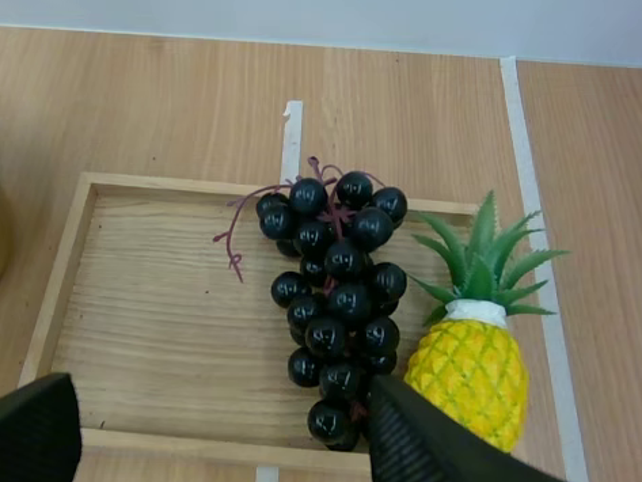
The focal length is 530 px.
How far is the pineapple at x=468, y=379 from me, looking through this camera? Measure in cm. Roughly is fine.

24 cm

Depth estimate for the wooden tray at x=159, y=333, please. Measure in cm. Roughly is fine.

29 cm

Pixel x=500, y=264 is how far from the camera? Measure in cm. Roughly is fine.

27 cm

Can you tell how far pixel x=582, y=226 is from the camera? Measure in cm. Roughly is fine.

36 cm

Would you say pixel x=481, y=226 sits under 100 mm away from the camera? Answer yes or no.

no

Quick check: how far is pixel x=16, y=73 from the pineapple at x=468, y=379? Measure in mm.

380 mm

